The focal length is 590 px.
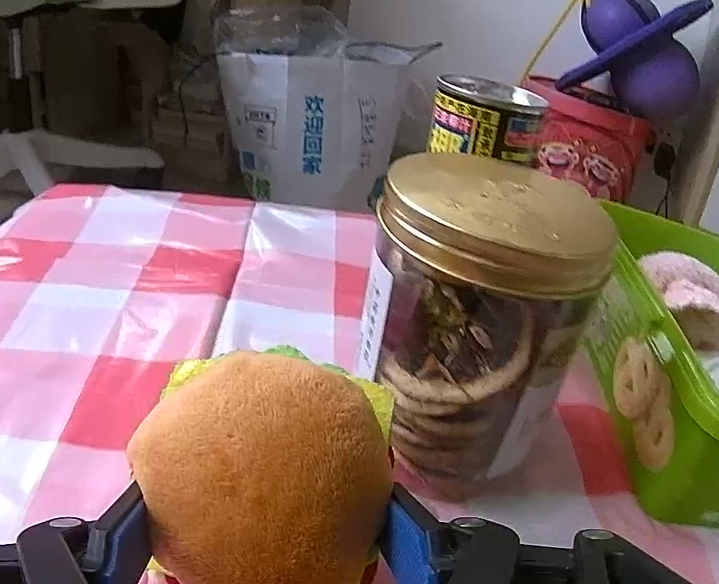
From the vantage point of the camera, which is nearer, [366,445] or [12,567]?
[12,567]

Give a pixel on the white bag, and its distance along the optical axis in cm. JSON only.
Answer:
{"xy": [313, 134], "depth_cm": 101.1}

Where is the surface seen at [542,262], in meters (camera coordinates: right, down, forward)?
(0.053, -0.009, 0.163)

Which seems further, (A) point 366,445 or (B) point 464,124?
(B) point 464,124

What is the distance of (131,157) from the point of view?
3.696ft

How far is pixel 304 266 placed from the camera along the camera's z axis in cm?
34.4

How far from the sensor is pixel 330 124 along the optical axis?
1.010 metres

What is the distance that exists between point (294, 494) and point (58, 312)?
8.53 inches

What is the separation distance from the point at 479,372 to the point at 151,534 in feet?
0.372

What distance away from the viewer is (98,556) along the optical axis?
88 millimetres

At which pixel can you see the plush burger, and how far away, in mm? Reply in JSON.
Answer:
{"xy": [262, 487], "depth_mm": 112}

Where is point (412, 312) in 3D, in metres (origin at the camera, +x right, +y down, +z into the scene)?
(0.017, 0.006, 0.186)

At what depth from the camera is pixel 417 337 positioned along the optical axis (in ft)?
0.620

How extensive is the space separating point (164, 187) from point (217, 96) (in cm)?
22.6

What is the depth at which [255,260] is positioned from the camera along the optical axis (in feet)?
1.120

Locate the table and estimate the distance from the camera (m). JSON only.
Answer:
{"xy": [85, 303], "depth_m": 0.285}

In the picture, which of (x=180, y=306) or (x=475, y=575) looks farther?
(x=180, y=306)

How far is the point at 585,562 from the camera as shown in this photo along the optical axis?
0.283ft

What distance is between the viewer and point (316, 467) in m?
0.116

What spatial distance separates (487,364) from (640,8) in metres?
0.967
